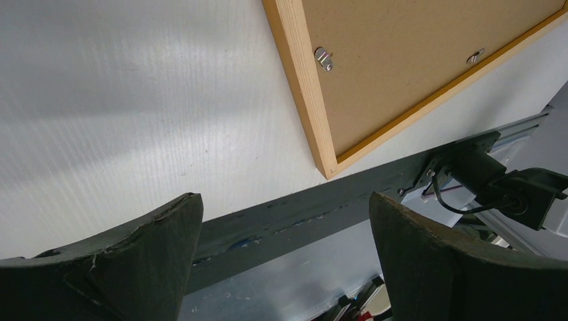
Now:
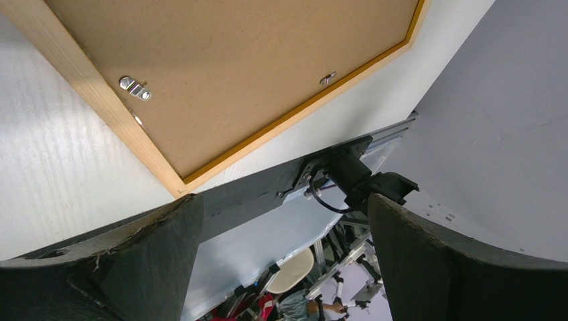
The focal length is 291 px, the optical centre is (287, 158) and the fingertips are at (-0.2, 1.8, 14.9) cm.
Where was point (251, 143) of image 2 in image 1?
[397, 125]
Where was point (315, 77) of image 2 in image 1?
[464, 54]
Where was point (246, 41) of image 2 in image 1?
[415, 12]
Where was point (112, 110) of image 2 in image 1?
[308, 77]
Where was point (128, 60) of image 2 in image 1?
[325, 31]
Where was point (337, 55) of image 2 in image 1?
[490, 29]
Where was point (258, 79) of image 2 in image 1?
[415, 55]
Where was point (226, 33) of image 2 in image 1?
[401, 4]
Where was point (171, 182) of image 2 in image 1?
[328, 160]
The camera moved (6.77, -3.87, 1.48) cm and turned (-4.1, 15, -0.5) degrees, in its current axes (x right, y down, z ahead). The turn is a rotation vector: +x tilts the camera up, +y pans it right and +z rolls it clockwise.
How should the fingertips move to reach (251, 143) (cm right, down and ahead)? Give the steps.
Match in image 1: (397, 125)
Lens distortion: small
With the camera's turn undone = (397, 125) rotated by (4.1, -15, 0.5) degrees = (317, 107)
Shift in x = 317 − 251 = 66 px
Pixels from centre = 317 − 287 = 30 px
Depth = (focal length × move right − pixels from centre × move ahead) ÷ shift = (291 × 6.77 − 30 × 1.48) ÷ 66 = (1970.07 − 44.4) ÷ 66 = 1925.67 ÷ 66 = 29.2 cm
Right of the camera = (x − centre x) × depth ÷ focal length = (251 − 287) × 29.2 ÷ 291 = -3.6 cm
Down from the camera = (y − centre y) × depth ÷ focal length = (143 − 158) × 29.2 ÷ 291 = -1.5 cm
From the fingertips = (right, down, depth) − fingertips = (-3.6, -1.5, 29.2) − (-0.2, 1.8, 14.9) = (-3.4, -3.3, 14.3) cm
Would the fingertips close on that exact spot? no
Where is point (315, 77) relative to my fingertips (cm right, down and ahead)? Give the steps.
Match in image 1: (464, 54)
Lens distortion: small
With the camera's turn undone = (464, 54) rotated by (4.1, -15, 0.5) degrees = (376, 44)
Shift in x = 376 − 315 = 61 px
Pixels from centre = 376 − 287 = 89 px
Depth = (focal length × move right − pixels from centre × move ahead) ÷ shift = (291 × 6.77 − 89 × 1.48) ÷ 61 = (1970.07 − 131.72) ÷ 61 = 1838.35 ÷ 61 = 30.1 cm
Right of the camera = (x − centre x) × depth ÷ focal length = (315 − 287) × 30.1 ÷ 291 = 2.9 cm
Down from the camera = (y − centre y) × depth ÷ focal length = (77 − 158) × 30.1 ÷ 291 = -8.4 cm
From the fingertips = (right, down, depth) − fingertips = (2.9, -8.4, 30.1) − (-0.2, 1.8, 14.9) = (3.1, -10.2, 15.2) cm
Would the fingertips close on that exact spot? no
